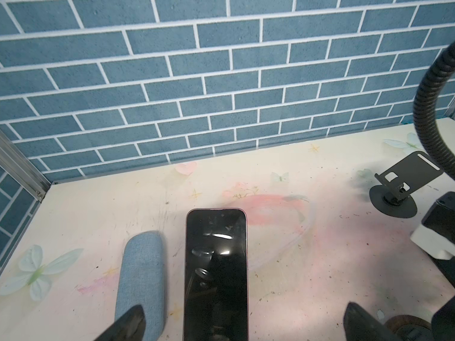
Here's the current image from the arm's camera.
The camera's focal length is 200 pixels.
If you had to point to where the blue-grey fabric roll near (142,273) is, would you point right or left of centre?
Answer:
left
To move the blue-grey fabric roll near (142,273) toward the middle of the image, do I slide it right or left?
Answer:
right
